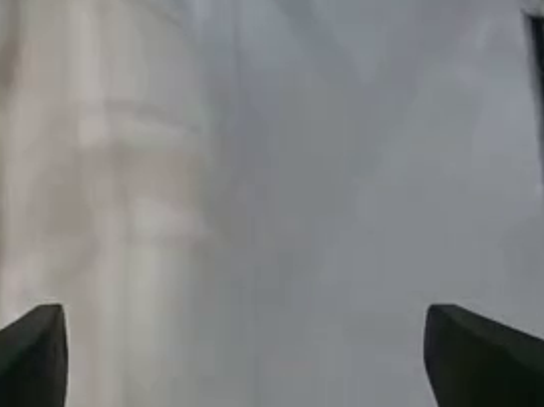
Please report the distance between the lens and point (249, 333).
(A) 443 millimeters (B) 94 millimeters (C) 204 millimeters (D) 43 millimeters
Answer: (C) 204 millimeters
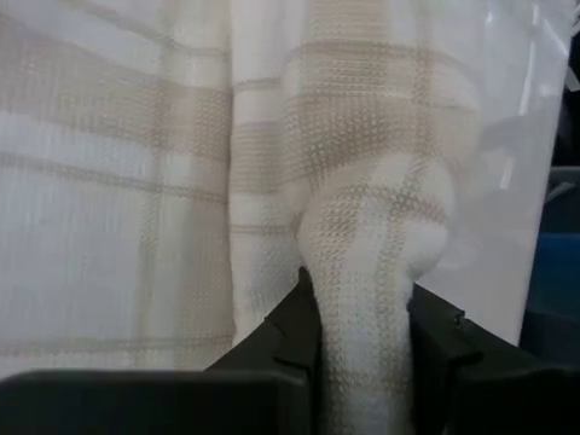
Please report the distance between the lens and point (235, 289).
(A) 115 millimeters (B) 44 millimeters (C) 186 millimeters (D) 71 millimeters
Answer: (A) 115 millimeters
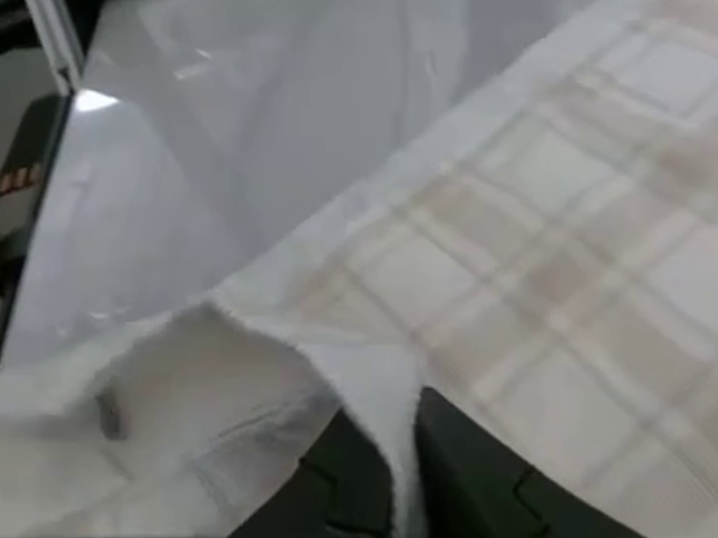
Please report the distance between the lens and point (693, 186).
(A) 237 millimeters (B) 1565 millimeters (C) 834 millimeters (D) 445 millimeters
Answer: (A) 237 millimeters
